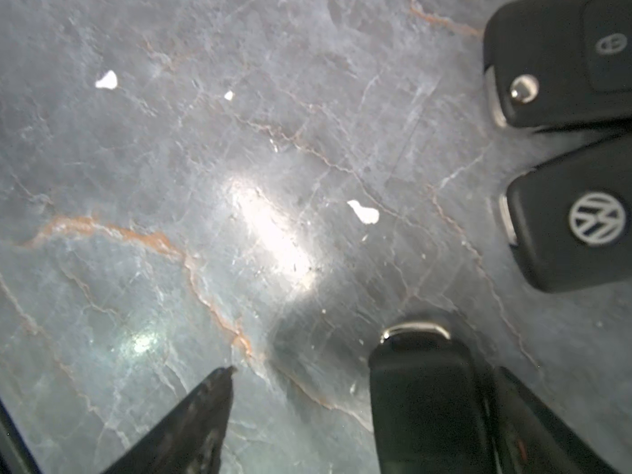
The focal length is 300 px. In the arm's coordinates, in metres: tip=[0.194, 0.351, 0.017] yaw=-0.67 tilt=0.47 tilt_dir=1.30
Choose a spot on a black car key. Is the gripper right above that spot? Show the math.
Black car key: pixel (427, 402)
Going straight down, the gripper lands at: (367, 358)
Offset right in the picture: about 0.020 m
Offset up in the picture: about -0.002 m
Picture right, in the arm's axes = (cos(yaw), sin(yaw)) = (cos(-0.67), sin(-0.67)) = (0.784, -0.621)
Picture up, in the arm's axes = (-sin(yaw), cos(yaw)) = (0.621, 0.784)
Move = offset right * picture right + offset up * picture up = 0.020 * (0.784, -0.621) + (-0.002) * (0.621, 0.784) = (0.014, -0.014) m
Goal = tip + move = (0.194, 0.351) + (0.014, -0.014) = (0.208, 0.337) m
Length of the move = sqrt(0.014^2 + (-0.014)^2) = 0.01980 m
Lined up (within 0.02 m)? 0.01980 < 0.02, so yes
